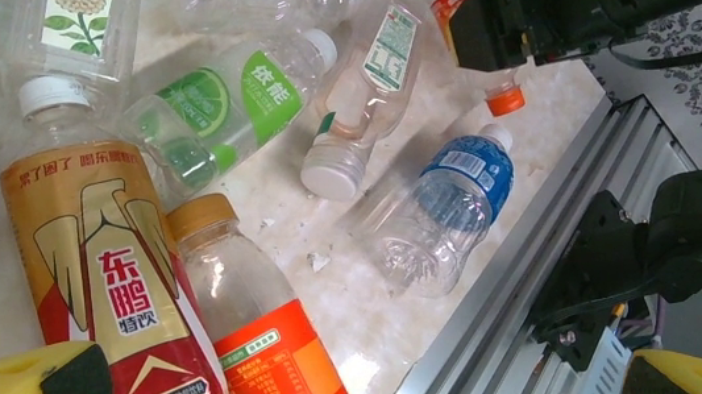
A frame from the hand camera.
Is the green-label bottle seen at (219, 106) lost if only the left half of the frame is kept?

no

In pixel coordinates with the origin at the top-left and y increasing downward, which has the larger y value: the green-label bottle seen at (219, 106) or the blue-label bottle seen at (443, 211)?

the blue-label bottle

When pixel columns are numbered from the left, which object has the smaller column index, the blue-label bottle seen at (443, 211) or the green-label bottle seen at (219, 106)?

the green-label bottle

If the photo were rotated 90 degrees clockwise, which would be further right: the red bottle seen at (107, 310) or the blue-label bottle seen at (443, 211)?

the blue-label bottle

If the image is given a quarter turn clockwise, would the blue-label bottle seen at (443, 211) end up above or below the red bottle seen at (107, 310)?

below

Suppose scene points in front of the lens get negative z values. Which object's z is the minimum of the two, the red bottle seen at (107, 310) or the blue-label bottle seen at (443, 211)?

the blue-label bottle

